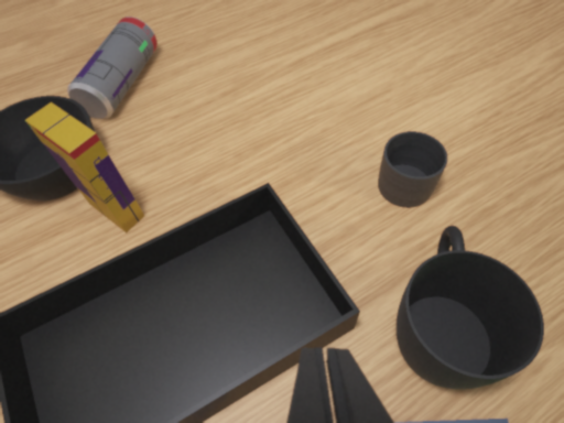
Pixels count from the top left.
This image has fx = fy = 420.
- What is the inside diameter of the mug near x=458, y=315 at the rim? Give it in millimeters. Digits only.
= 86
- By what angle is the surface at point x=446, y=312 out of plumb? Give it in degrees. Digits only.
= 90
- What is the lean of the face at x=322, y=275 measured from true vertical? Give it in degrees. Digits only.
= 1
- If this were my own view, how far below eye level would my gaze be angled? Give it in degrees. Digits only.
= 57
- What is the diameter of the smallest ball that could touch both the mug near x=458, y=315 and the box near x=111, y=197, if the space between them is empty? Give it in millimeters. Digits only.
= 254
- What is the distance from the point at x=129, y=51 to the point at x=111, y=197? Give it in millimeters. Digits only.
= 223
